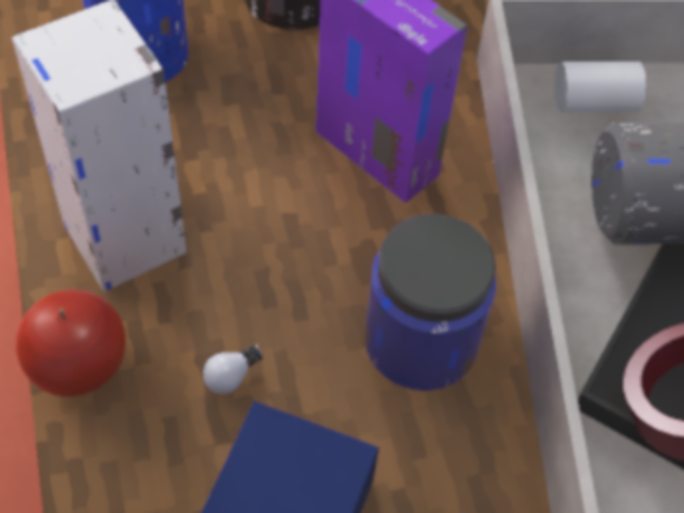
Query: closer one? the spot at (423,186) / the spot at (72,165)
Return JSON.
Result: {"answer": "spot at (72,165)"}
Query: For this image, is the camera closer to the spot at (586,72) or not, when compared with the spot at (123,72)? Return JSON.
Result: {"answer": false}
Query: The spot at (80,473) is less than 0.38 meters from camera, true? Return JSON.
Result: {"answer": false}
Query: depth of the spot at (394,153)
(in m) Return JSON.
Result: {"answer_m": 0.788}
